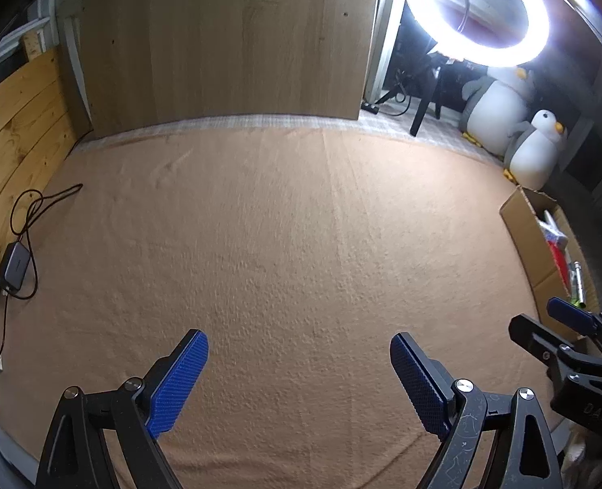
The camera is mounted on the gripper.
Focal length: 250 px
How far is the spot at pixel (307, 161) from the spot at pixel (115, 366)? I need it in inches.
Roughly 12.9 inches.
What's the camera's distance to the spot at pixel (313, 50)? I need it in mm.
Somewhere near 344 millimeters.
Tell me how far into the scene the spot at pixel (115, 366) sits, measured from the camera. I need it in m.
About 0.160 meters from the camera.
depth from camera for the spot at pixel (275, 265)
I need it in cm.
It's about 23.5 centimeters away.
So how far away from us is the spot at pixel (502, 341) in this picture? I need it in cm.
The camera is 20.5 centimeters from the spot at pixel (502, 341).
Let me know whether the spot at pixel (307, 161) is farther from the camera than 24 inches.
no
